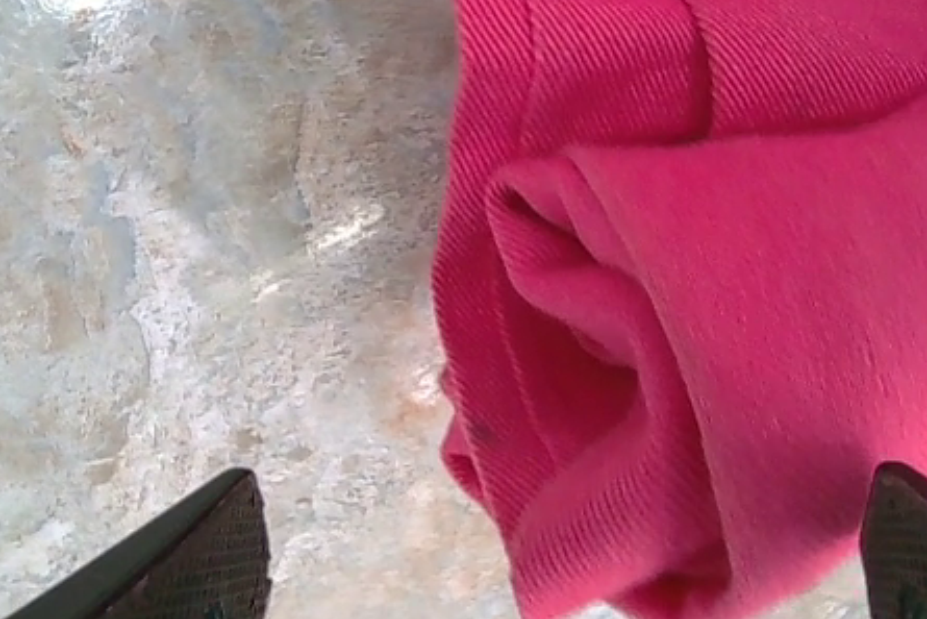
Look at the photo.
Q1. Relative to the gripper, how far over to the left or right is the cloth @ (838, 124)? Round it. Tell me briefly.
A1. The side-to-side move that centers the gripper on the cloth @ (838, 124) is 5 cm right.

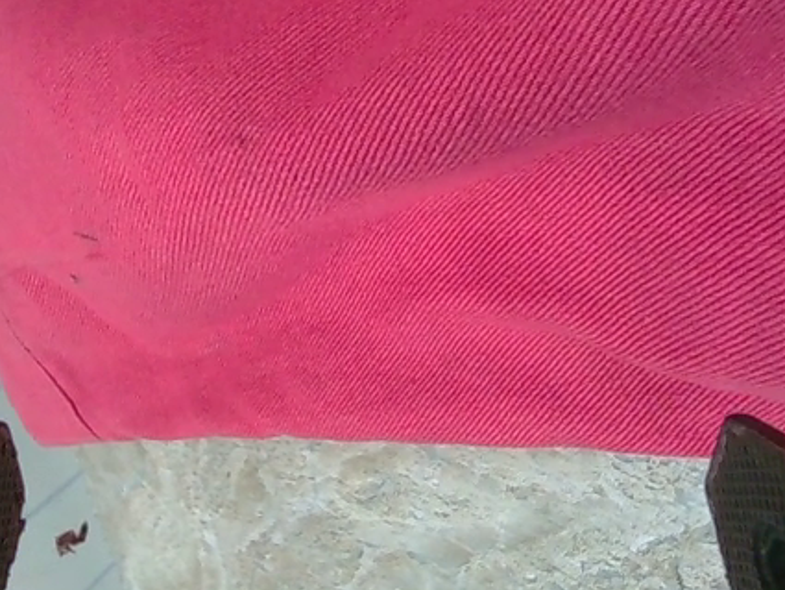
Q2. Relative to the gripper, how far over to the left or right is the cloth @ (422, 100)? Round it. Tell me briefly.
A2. The side-to-side move that centers the gripper on the cloth @ (422, 100) is 1 cm right.

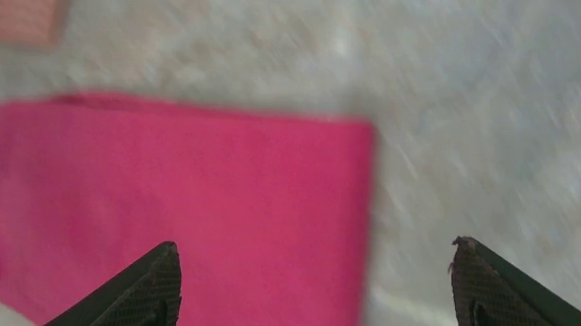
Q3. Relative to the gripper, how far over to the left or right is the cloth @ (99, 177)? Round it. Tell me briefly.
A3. The side-to-side move that centers the gripper on the cloth @ (99, 177) is 21 cm left.

